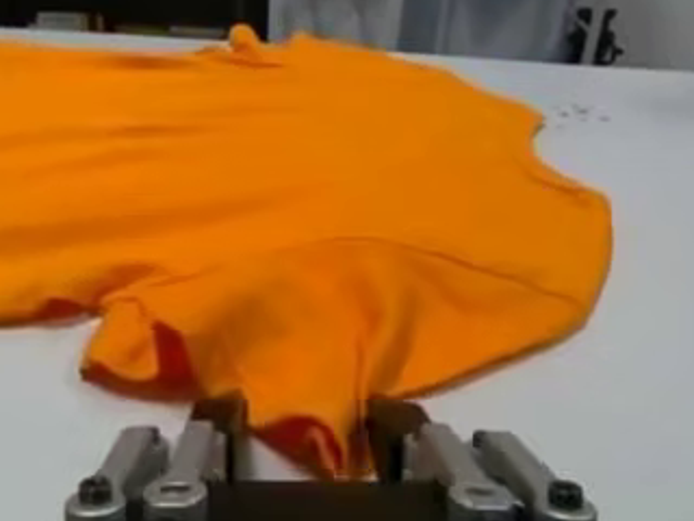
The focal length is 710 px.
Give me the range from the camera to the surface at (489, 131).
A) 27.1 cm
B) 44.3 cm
B
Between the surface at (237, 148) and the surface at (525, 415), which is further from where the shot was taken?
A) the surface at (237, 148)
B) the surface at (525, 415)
A
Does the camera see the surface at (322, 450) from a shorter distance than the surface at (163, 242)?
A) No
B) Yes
B
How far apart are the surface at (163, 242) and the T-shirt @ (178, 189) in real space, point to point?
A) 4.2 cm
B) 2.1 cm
A
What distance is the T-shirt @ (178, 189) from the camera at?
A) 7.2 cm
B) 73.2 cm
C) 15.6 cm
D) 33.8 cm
D
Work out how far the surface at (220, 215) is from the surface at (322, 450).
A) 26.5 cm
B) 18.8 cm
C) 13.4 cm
C
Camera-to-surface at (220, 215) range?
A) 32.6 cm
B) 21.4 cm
A
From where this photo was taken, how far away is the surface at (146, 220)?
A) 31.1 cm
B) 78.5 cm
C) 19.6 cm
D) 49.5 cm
A
